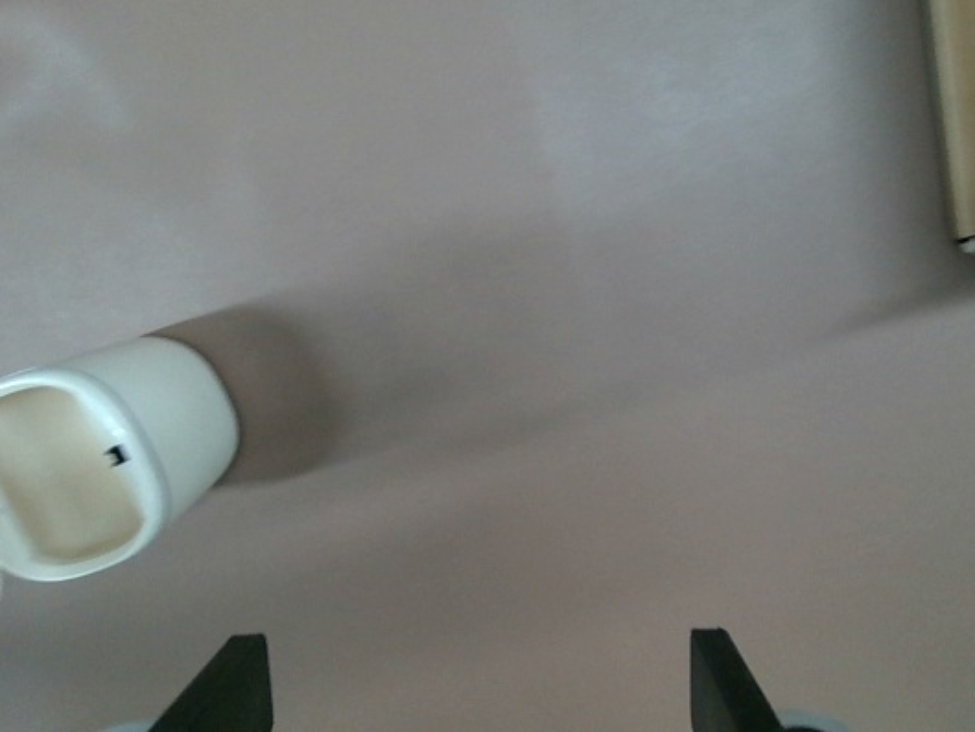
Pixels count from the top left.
1. For alignment with the trash can seen at [82, 463], what lateral step should the arm take?
a: left 29 centimeters b: right 29 centimeters
a
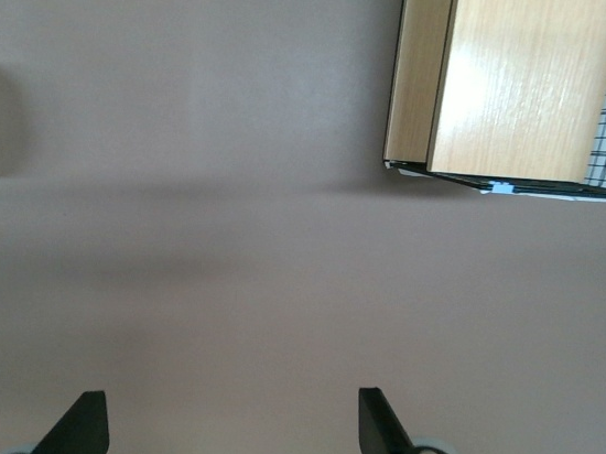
2. For alignment with the box seen at [506, 72], what lateral step should the arm take?
a: right 23 centimeters b: left 23 centimeters
a
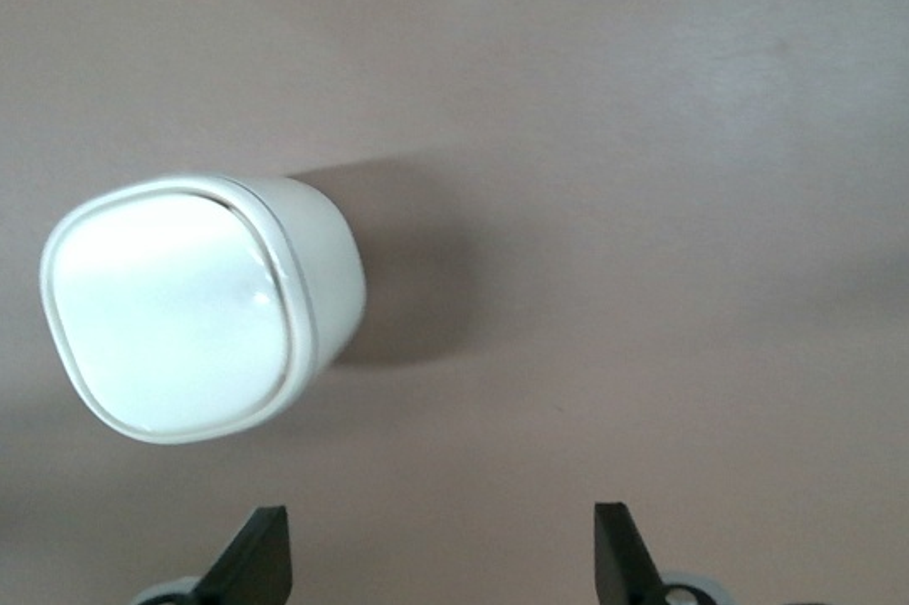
3. For alignment with the trash can seen at [189, 311], what lateral step should the arm take?
a: left 14 centimeters b: right 14 centimeters
a
